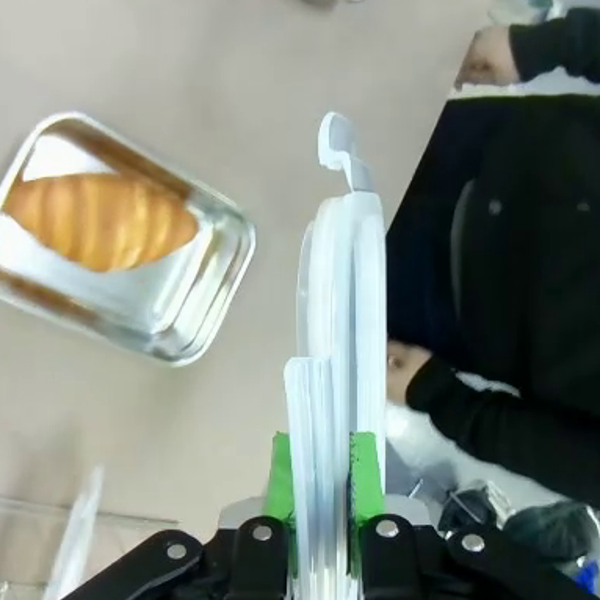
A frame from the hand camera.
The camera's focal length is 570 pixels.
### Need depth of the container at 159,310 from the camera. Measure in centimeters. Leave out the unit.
45.4

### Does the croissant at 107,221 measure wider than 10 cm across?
No

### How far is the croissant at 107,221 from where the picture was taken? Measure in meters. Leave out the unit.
0.370

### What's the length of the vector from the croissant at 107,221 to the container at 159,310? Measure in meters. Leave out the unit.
0.106

